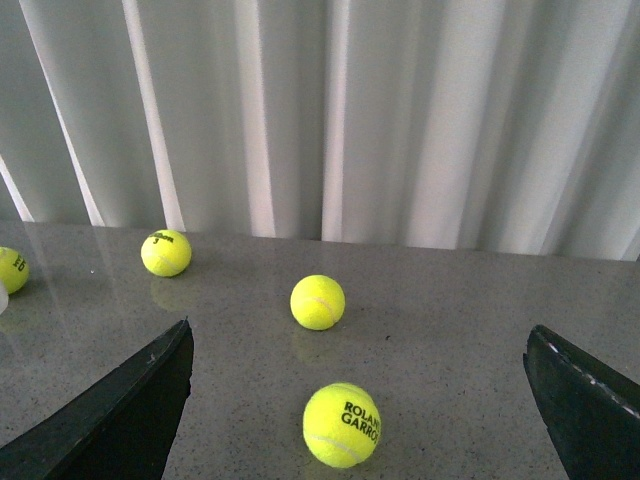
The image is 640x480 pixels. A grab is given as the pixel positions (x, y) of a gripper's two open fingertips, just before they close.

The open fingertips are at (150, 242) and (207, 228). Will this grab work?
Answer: No

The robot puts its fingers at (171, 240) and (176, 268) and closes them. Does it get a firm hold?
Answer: Yes

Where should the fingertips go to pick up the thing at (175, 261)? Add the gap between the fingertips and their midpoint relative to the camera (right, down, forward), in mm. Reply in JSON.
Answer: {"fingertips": [[137, 263], [197, 248]], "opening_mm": 86, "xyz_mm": [-221, 16, 576]}

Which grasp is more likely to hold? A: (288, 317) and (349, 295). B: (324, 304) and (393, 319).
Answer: A

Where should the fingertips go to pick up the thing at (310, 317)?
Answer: [[287, 306], [348, 304]]

